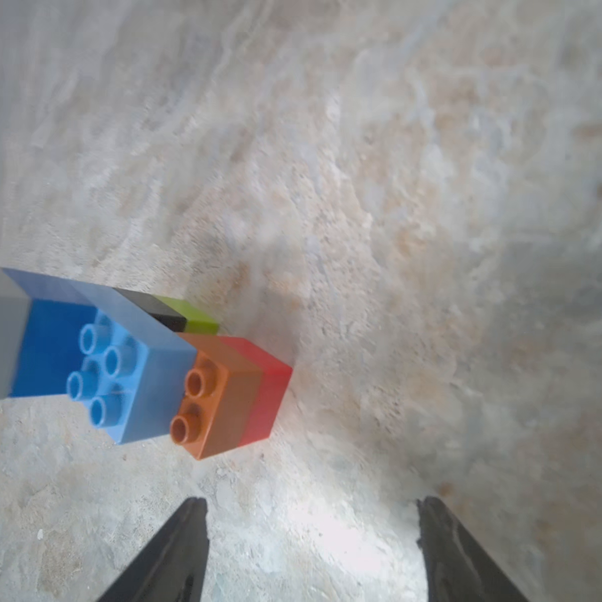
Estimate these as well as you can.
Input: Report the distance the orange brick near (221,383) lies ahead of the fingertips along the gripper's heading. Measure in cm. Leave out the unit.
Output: 2.9
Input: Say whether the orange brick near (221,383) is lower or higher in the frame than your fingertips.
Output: higher
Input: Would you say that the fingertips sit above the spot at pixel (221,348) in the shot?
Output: no
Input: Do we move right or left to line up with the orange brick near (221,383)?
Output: left
